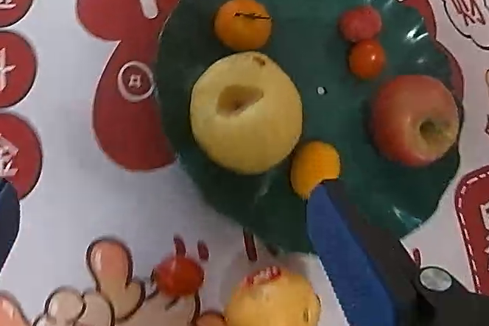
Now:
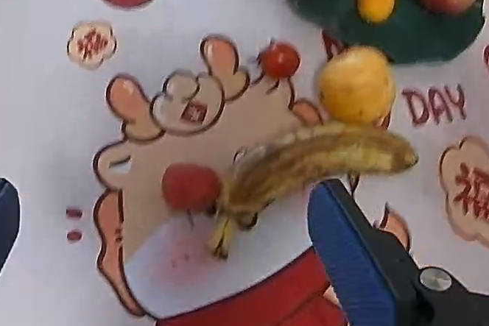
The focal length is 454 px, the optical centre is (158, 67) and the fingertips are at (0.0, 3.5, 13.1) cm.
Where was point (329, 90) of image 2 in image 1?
out of view
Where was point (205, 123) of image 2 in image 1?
out of view
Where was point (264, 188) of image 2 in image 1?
out of view
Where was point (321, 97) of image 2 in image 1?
[227, 321]
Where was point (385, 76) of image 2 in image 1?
[306, 309]
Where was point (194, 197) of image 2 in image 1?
out of view
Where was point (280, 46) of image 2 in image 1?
[181, 257]
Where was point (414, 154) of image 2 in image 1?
out of view
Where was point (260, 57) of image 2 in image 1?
[155, 271]
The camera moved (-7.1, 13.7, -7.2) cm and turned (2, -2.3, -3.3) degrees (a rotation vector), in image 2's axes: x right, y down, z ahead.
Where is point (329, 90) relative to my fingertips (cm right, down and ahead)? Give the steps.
Same point in image 1: out of view, so can't triangulate
Estimated depth ≈ 28.2 cm
Right of the camera ≈ 11.2 cm
Down from the camera ≈ 1.5 cm
Offset = (right, down, depth) - fingertips = (11.2, 1.5, 28.2) - (0.0, 3.5, 13.1) = (11.2, -2.0, 15.1) cm
Between the fingers? no
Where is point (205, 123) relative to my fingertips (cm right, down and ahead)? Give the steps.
Same point in image 1: out of view, so can't triangulate
Estimated depth ≈ 29.9 cm
Right of the camera = (x - centre x) * depth / focal length = (205 - 158) * 29.9 / 454 = 3.1 cm
Down from the camera = (y - centre y) * depth / focal length = (123 - 67) * 29.9 / 454 = 3.7 cm
Offset = (right, down, depth) - fingertips = (3.1, 3.7, 29.9) - (0.0, 3.5, 13.1) = (3.1, 0.2, 16.8) cm
Between the fingers? no
